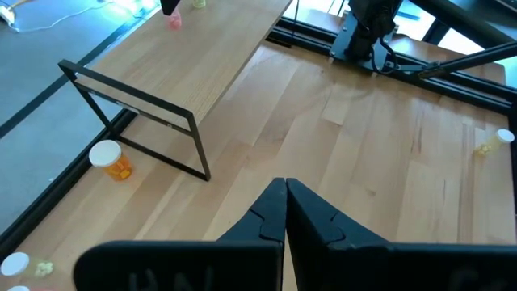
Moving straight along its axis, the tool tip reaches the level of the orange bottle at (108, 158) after 27.5 cm.
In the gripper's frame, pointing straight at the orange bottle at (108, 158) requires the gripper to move down.
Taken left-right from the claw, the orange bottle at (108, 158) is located 24.6 cm left.
